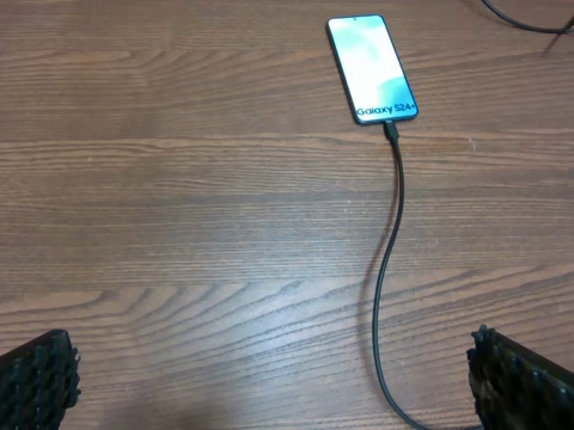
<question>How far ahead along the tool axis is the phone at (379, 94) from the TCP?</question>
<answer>approx. 39.5 centimetres</answer>
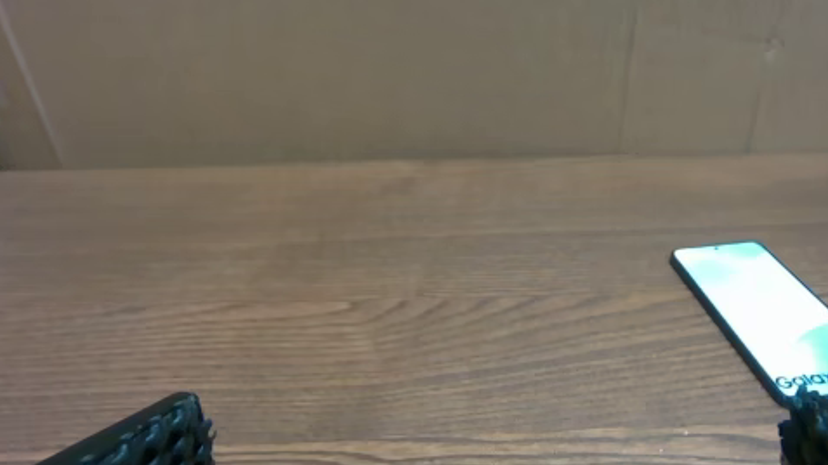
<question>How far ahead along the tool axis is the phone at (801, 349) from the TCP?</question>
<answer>approx. 20.2 centimetres</answer>
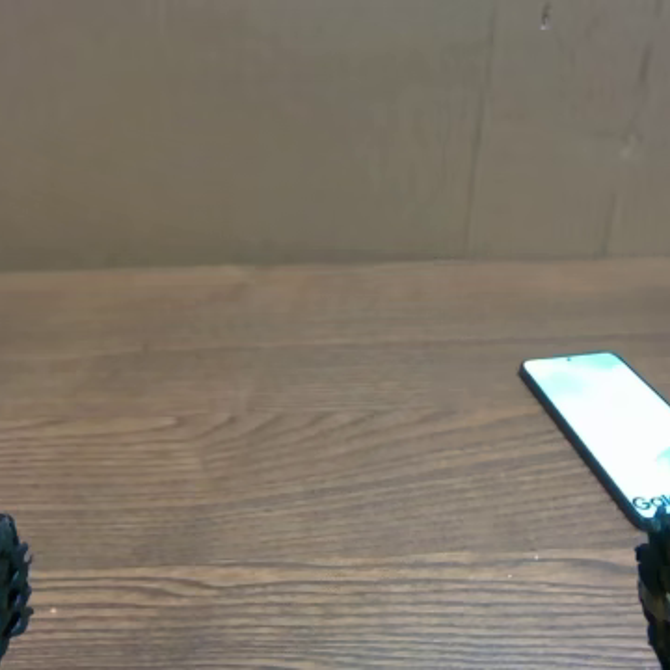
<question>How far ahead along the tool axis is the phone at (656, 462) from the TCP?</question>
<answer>approx. 20.7 centimetres</answer>
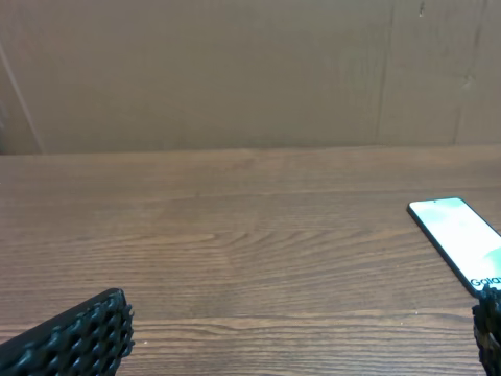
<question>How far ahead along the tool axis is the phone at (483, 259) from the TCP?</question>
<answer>approx. 20.7 centimetres</answer>
